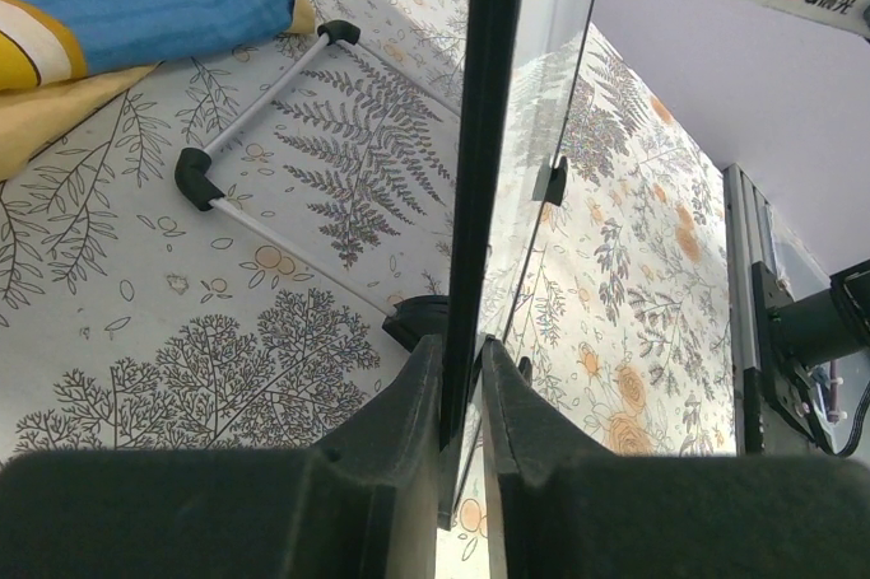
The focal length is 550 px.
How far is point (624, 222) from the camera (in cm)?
44.2
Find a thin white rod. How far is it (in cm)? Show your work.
Location: (221, 204)
Opposite edges: (216, 200), (394, 311)
Size in the image = √((394 − 216)² + (311 − 200)²) = 210 px
Physical size ≈ 8.5 cm
Depth = focal length × physical size ÷ size in the image = 550 × 8.5 ÷ 210 = 22.3 cm
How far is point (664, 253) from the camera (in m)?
0.467
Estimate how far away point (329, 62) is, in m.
0.295
